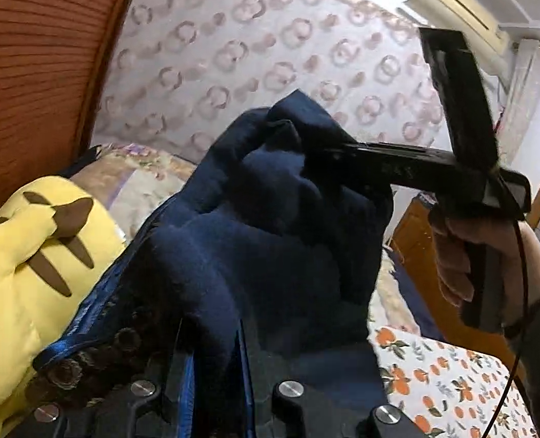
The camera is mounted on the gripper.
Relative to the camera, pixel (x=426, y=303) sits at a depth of 5.8ft.
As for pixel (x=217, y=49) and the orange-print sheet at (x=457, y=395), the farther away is pixel (x=217, y=49).
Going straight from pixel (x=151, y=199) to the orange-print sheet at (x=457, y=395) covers 3.0ft.
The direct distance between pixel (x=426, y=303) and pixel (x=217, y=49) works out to 6.6ft.
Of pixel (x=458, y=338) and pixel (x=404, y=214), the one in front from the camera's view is pixel (x=458, y=338).
